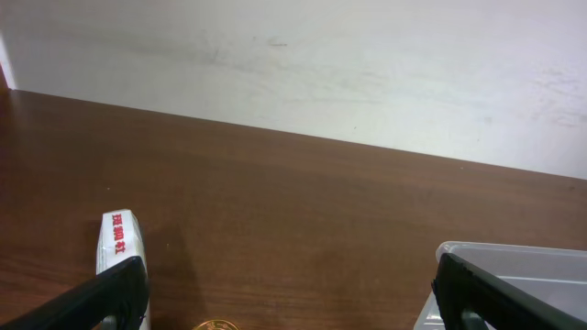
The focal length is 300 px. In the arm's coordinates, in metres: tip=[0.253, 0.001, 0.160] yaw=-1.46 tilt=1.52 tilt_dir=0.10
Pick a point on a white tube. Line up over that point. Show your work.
White tube: at (119, 237)
Going straight down, the gripper lands: below the picture
Error right in the picture: about -0.131 m
Error up in the picture: about 0.124 m
Picture right, in the arm's axes = (cos(yaw), sin(yaw)) = (cos(-1.46), sin(-1.46)) = (0.111, -0.994)
Picture up, in the arm's axes = (-sin(yaw), cos(yaw)) = (0.994, 0.111)
Move = error right * picture right + error up * picture up = -0.131 * (0.111, -0.994) + 0.124 * (0.994, 0.111) = (0.109, 0.144) m
Goal = tip + move = (0.253, 0.001) + (0.109, 0.144) = (0.362, 0.145) m
Length of the move = sqrt(0.109^2 + 0.144^2) = 0.181 m
Lined up already (within 0.02 m)? 0.181 >= 0.02, so no
